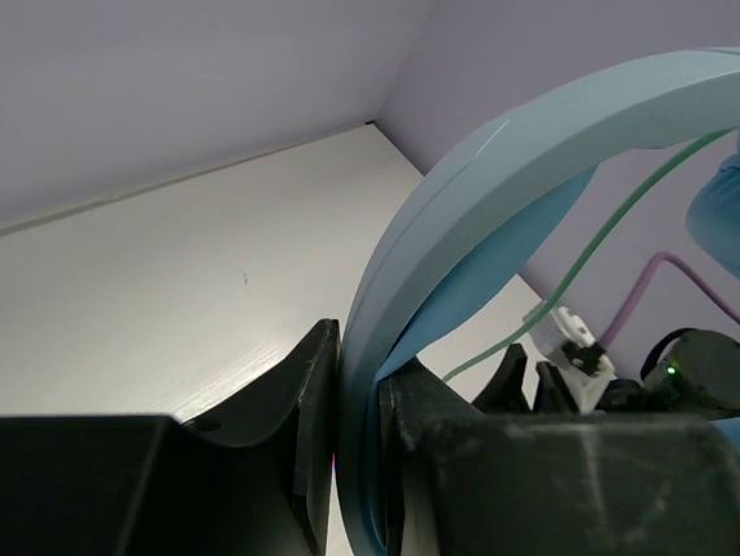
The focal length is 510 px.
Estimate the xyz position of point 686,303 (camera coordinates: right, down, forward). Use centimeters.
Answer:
(49.5, 3.9, 77.4)

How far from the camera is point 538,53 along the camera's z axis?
2.544 ft

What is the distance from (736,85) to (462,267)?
57 millimetres

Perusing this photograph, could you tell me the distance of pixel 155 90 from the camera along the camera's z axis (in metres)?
0.619

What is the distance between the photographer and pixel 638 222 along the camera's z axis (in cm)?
77.4

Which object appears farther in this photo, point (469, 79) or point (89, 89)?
point (469, 79)

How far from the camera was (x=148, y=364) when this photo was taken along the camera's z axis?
1.928 feet

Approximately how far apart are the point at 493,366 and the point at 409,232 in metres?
0.728

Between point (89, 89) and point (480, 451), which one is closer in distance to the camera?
point (480, 451)

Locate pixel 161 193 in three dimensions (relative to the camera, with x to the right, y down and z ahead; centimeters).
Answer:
(-30.5, -12.3, 73.6)

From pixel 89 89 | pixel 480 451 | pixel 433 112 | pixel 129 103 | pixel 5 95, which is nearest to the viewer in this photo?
pixel 480 451

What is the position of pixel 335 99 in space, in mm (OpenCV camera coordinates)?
(-62, -317, 892)

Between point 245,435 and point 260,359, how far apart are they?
0.597 meters

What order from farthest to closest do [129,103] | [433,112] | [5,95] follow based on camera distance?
1. [433,112]
2. [129,103]
3. [5,95]

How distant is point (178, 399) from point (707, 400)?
0.512 m

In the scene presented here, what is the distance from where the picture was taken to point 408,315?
0.102 meters

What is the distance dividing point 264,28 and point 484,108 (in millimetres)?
403

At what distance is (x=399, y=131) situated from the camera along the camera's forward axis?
1018mm

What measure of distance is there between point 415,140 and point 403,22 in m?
0.226

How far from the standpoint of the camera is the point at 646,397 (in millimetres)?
367

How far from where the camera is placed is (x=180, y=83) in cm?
63.7

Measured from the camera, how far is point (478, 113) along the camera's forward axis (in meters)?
0.886

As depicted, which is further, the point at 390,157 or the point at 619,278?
the point at 390,157
